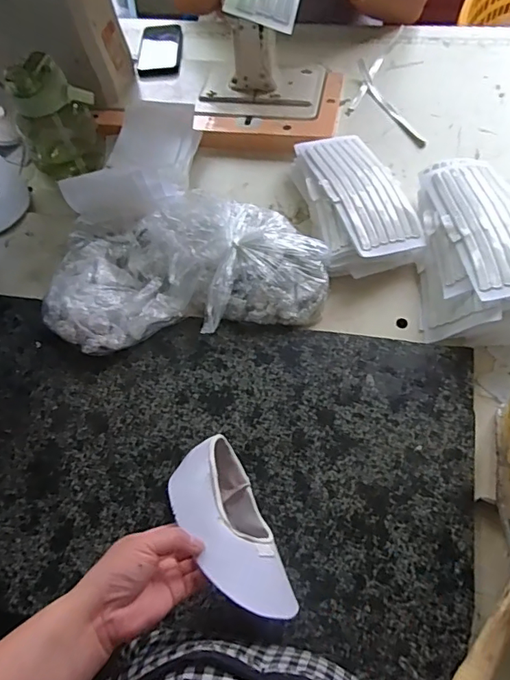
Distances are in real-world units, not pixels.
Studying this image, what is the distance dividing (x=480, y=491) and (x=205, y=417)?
1.070 ft

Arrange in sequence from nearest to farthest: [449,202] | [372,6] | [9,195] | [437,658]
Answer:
[437,658], [449,202], [9,195], [372,6]

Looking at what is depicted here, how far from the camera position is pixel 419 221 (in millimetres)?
680

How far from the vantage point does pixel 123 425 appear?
60.0cm

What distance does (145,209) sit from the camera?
69.2 centimetres

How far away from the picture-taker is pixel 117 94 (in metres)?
0.887

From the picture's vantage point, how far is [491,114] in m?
0.831

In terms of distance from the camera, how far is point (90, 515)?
55.2 centimetres

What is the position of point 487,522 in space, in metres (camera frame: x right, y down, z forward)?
(0.255, 0.200, 0.529)

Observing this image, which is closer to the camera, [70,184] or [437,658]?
[437,658]

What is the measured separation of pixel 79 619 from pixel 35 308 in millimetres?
455

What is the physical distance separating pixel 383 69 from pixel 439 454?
0.696 meters

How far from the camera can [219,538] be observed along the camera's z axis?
0.446m

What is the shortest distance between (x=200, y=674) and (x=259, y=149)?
0.730 m

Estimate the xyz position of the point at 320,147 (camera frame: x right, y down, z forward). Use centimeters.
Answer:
(9.9, -29.1, 76.5)

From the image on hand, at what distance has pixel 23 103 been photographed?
717 millimetres

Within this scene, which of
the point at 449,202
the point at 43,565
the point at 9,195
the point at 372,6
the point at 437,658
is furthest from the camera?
the point at 372,6

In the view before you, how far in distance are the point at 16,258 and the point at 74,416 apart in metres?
0.290

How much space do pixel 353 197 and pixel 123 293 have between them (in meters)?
0.340

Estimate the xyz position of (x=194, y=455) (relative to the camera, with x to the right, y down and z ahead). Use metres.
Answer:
(-0.066, 0.125, 0.528)

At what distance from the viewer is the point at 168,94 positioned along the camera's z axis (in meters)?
0.886

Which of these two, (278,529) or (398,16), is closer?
(278,529)

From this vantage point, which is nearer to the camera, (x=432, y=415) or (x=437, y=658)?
(x=437, y=658)
